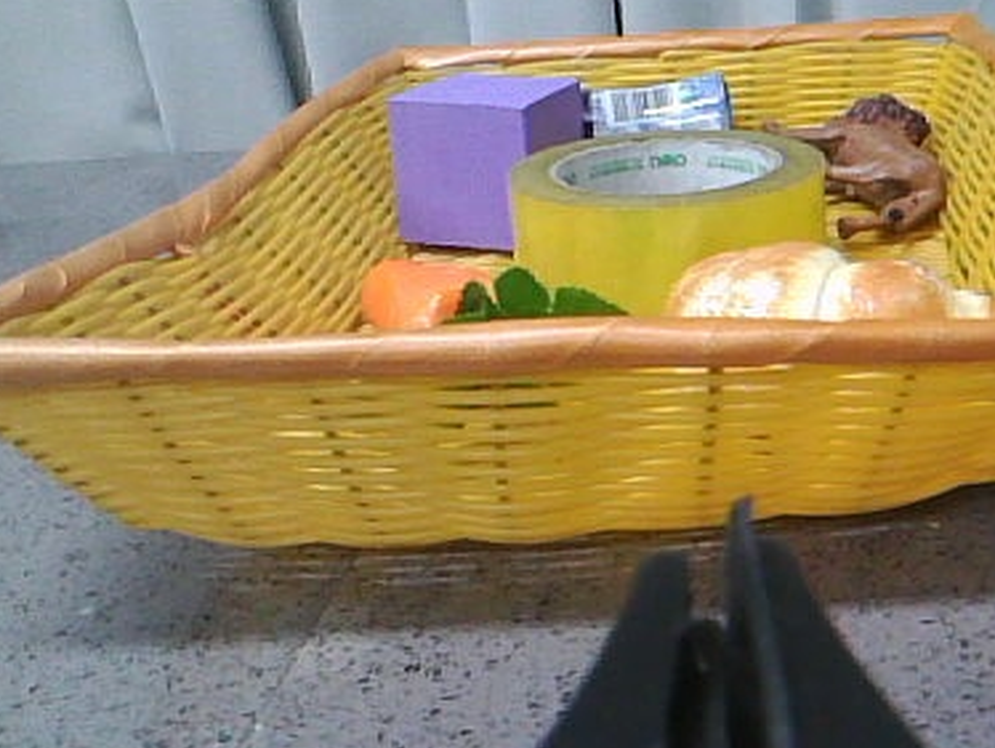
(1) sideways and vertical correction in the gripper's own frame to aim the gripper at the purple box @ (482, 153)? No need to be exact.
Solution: Left 9 centimeters, then down 6 centimeters
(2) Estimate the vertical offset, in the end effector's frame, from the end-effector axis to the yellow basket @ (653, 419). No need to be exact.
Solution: Down 5 centimeters
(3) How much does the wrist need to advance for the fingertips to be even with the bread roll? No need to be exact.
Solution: 21 centimeters
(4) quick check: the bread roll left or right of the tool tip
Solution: Right
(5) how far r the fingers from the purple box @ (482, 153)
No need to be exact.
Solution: 41 centimeters
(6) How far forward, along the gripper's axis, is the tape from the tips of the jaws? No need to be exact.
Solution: 29 centimeters
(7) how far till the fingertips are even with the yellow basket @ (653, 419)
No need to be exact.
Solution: 15 centimeters
